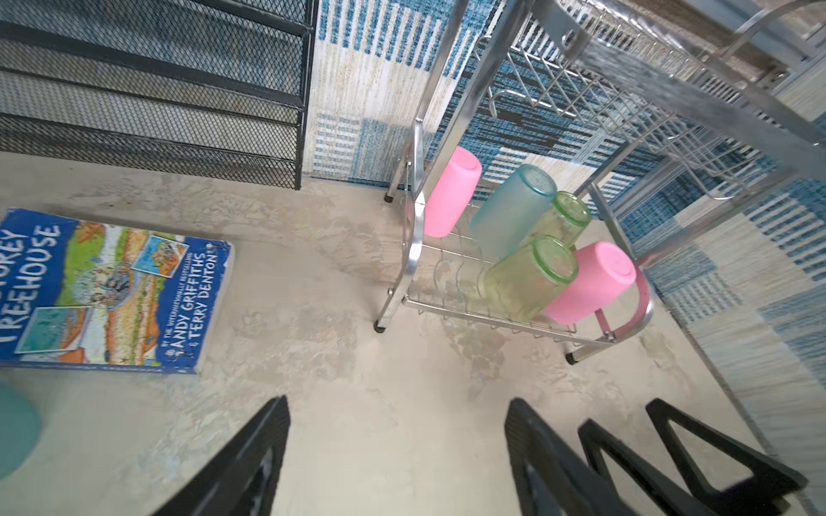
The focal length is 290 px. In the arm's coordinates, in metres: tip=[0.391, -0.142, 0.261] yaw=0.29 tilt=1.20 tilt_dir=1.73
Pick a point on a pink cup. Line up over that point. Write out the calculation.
Pink cup: pixel (606, 276)
Spot straight below the gripper: (309, 481)
Offset right in the image ≈ 0.299 m
Offset up in the image ≈ 0.177 m
Image right, in the arm's axes = (cos(yaw), sin(yaw)) = (cos(0.29), sin(0.29)) = (0.958, 0.286)
Image up, in the arm's axes = (-sin(yaw), cos(yaw)) = (-0.286, 0.958)
Move = offset right × image right + offset up × image up = 0.299 × (0.958, 0.286) + 0.177 × (-0.286, 0.958) = (0.236, 0.255) m
New position = tip + move = (0.391, -0.142) + (0.236, 0.255) = (0.627, 0.113) m
Distance to move = √(0.236² + 0.255²) = 0.347 m
Lined up to begin with (within 0.02 m)? 0.347 ≥ 0.02, so no
